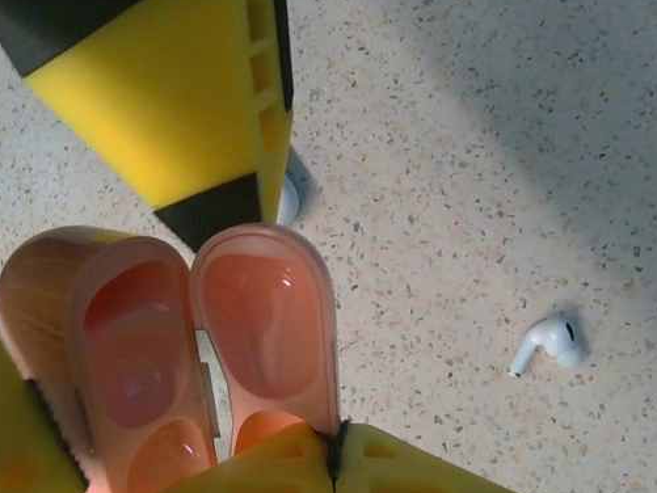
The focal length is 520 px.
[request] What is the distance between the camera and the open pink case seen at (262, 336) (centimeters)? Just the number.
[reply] 8.2
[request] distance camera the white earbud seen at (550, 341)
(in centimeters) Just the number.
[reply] 21.2
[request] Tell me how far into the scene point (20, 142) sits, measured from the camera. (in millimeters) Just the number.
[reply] 309
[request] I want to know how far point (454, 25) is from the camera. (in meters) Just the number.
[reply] 0.253
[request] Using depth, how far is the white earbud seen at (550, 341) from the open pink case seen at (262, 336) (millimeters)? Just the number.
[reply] 168
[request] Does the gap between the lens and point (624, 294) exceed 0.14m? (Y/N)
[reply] Y
